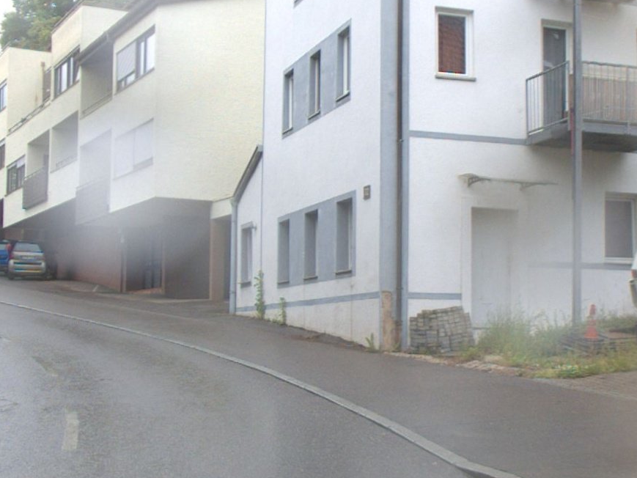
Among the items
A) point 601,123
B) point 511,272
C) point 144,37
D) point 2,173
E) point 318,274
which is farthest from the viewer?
point 2,173

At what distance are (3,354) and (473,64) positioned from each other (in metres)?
8.97

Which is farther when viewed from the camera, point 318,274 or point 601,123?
point 318,274

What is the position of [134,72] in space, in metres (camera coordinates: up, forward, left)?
(4.88, 37.05, 5.66)

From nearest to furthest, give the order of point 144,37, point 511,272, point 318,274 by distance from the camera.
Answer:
point 511,272
point 318,274
point 144,37

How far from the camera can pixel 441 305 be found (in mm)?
19372

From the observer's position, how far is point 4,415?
12.2 metres

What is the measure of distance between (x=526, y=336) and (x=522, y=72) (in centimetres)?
516

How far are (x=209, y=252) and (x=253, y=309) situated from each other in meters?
12.9

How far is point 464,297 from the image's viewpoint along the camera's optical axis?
767 inches

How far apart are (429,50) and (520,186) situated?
8.76 ft

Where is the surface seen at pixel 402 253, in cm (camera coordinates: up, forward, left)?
(-22, 1916, -135)

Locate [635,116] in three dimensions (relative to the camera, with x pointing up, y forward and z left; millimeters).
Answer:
(1892, 18911, -5112)

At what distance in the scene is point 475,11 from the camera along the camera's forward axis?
1993 centimetres

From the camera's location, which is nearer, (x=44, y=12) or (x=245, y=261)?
(x=245, y=261)

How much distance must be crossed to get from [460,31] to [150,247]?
24.8 m

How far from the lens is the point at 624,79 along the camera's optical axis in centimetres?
1898

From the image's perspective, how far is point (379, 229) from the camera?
63.3 ft

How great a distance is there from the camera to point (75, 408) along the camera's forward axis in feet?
42.6

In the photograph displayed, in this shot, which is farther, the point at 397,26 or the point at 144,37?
the point at 144,37

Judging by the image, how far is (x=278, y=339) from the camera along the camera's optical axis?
76.3ft

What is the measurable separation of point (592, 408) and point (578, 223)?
21.3 ft

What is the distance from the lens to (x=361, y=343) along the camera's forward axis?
1990 centimetres
